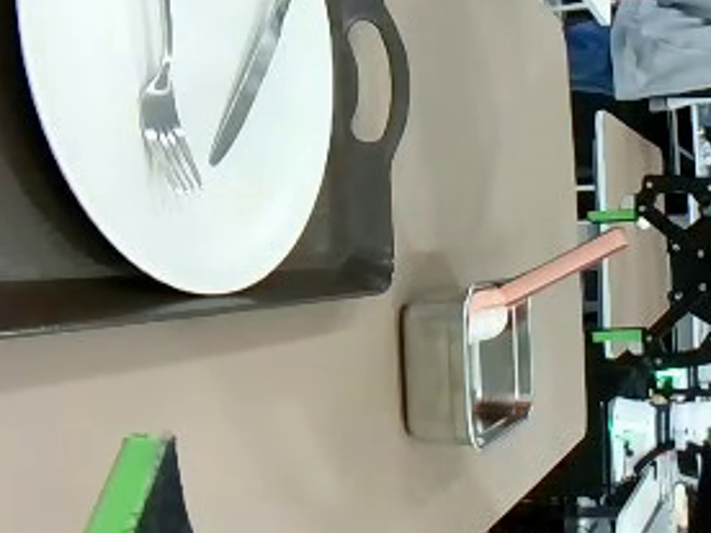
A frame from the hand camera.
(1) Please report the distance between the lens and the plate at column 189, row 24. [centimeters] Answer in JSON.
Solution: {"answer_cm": 43.9}
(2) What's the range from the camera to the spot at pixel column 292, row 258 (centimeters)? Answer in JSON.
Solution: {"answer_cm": 55.3}
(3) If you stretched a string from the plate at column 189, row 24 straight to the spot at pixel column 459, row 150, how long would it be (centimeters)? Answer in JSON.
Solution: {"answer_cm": 43.5}
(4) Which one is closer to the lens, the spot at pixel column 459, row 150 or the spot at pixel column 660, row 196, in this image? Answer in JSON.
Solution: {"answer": "spot at pixel column 660, row 196"}
